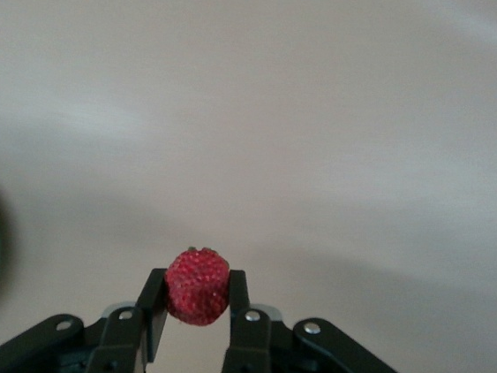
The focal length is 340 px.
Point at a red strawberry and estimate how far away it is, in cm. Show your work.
Location: (197, 277)
Edge pixels: (197, 250), (197, 324)
Size in pixels = 324 - 250 = 74 px
Physical size: about 3.0 cm
Distance from the camera = focal length * physical size / size in pixels = 340 * 3.0 / 74 = 13.8 cm
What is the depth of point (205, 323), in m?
0.141
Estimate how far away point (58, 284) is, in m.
0.326
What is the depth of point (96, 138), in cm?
32.3
